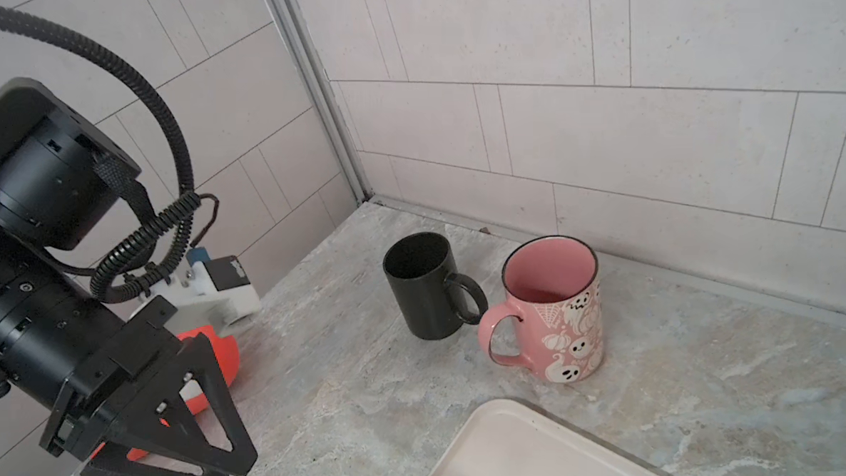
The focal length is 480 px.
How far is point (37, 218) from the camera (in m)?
0.214
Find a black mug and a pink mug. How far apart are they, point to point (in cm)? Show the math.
Black mug: pixel (444, 317), depth ≈ 57.4 cm
Pink mug: pixel (553, 266), depth ≈ 48.7 cm
Offset across the image ≈ 12.1 cm
Depth offset = 57.4 − 48.7 = 8.7 cm
Distance = √(offset across the image² + depth offset²) = √(12.1² + 8.7²) = 14.9 cm
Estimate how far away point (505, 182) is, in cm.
66.7
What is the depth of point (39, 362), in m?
0.233
